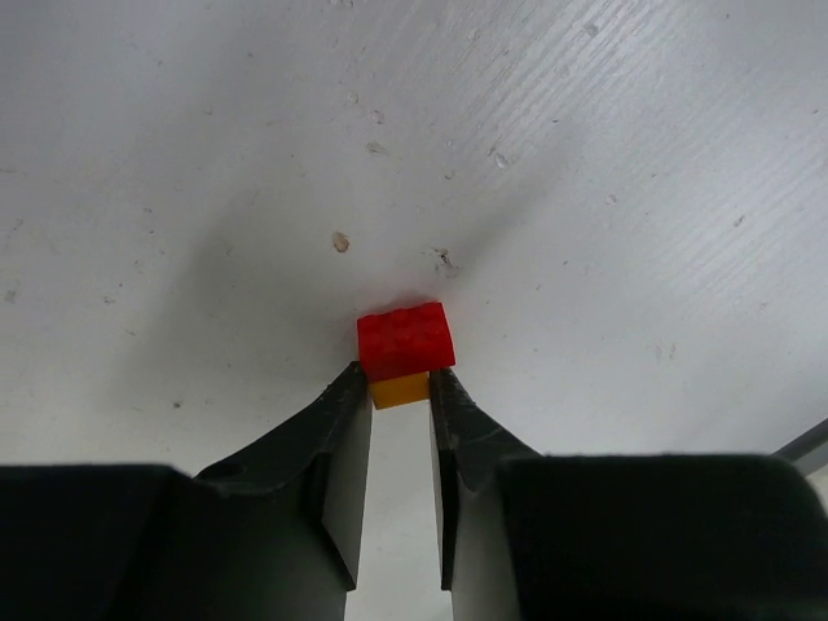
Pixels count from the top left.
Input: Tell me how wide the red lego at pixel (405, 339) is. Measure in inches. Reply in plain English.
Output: Measured across, the red lego at pixel (405, 339) comes to 0.9 in.
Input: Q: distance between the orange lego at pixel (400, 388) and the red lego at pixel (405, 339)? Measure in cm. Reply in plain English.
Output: Measured in 3D, the distance from the orange lego at pixel (400, 388) to the red lego at pixel (405, 339) is 1.4 cm.
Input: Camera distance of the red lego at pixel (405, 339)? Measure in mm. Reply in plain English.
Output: Along the camera's viewing axis, the red lego at pixel (405, 339) is 129 mm out.
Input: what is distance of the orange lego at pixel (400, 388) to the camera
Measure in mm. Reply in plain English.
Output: Seen from the camera, the orange lego at pixel (400, 388) lies at a depth of 134 mm.
